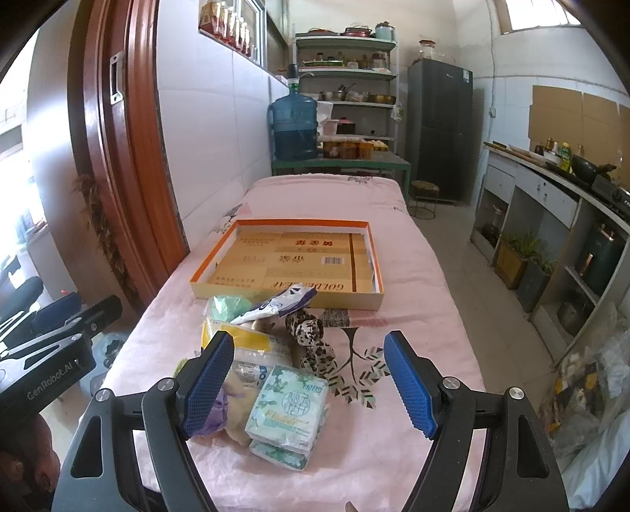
What's the distance from my viewpoint to the leopard-print cloth at <311, 338>, in centimetres? Just the number.
Answer:
22.5
how far away is the yellow packet at <252, 340> from the camera in this shot
[centimetres] Just the number.
Answer:
24.8
Camera distance of the spot at pixel <259, 127>, in centimetres? Just the number.
Answer:
100.2
